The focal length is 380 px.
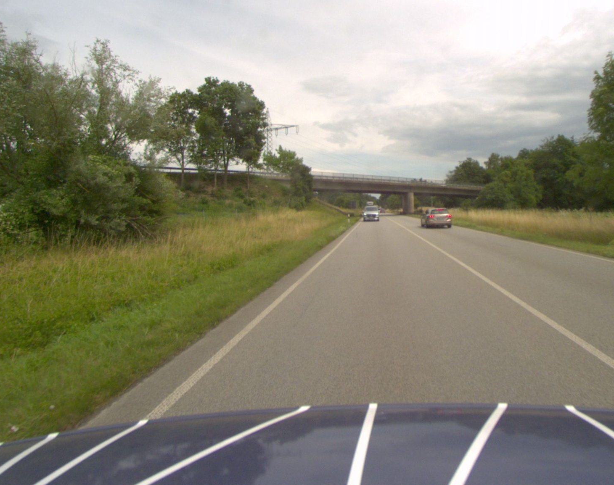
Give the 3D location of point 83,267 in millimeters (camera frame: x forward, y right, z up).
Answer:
(12149, -6085, -626)

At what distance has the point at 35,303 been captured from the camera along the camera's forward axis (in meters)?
8.02

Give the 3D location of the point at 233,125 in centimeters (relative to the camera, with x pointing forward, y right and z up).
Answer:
(5419, -961, 1617)

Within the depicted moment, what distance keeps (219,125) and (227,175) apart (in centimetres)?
678

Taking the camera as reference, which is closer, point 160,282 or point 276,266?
point 160,282

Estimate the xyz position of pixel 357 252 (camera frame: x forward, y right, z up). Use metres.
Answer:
(14.14, 1.97, -0.37)

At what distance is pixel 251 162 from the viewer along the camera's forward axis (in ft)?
175

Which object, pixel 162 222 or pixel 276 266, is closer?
pixel 276 266

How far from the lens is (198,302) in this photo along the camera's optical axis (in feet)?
23.9

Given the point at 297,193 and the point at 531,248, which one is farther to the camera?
the point at 297,193

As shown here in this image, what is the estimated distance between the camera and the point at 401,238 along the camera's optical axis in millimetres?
19862

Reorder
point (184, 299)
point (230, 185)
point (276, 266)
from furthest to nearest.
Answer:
point (230, 185) → point (276, 266) → point (184, 299)

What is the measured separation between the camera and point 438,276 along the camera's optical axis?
28.7 feet

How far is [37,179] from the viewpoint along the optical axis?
13.3m

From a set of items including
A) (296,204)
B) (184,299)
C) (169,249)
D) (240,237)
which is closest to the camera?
(184,299)

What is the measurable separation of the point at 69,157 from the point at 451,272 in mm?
12508

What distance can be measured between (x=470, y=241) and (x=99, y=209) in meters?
14.4

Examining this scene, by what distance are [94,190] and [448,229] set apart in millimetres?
20156

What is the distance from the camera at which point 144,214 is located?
1607 centimetres

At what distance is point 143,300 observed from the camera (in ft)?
28.2

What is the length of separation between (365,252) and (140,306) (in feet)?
26.7

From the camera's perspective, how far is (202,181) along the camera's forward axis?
54385 mm

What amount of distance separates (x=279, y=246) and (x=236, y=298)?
10.9m
